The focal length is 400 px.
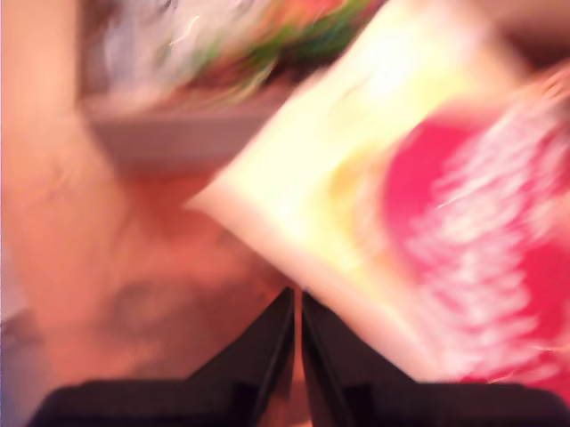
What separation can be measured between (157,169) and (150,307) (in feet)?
0.323

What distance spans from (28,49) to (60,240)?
16.8 cm

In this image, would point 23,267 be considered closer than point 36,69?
Yes

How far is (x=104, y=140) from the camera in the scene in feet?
0.824

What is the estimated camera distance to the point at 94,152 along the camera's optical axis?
0.956 ft

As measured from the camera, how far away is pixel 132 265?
263 mm

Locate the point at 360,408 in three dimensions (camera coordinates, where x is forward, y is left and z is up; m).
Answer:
(0.062, -0.011, -0.029)

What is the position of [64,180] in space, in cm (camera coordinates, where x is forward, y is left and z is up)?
(28.1, 15.7, 2.5)

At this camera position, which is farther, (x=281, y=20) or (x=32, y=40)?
(x=32, y=40)

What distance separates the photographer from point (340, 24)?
25.5cm

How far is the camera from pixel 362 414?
0.061m

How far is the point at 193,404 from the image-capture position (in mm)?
53

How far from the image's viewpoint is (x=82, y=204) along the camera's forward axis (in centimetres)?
27.6

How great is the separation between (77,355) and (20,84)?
0.211m

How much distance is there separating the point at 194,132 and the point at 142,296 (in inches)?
4.30

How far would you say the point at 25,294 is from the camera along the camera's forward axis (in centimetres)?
25.0

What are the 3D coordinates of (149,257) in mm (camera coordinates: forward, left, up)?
(267, 94, -28)

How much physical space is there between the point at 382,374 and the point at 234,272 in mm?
197

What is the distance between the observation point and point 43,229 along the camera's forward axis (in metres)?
0.267

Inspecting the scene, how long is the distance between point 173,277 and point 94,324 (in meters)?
0.052

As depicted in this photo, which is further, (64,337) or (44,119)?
(44,119)
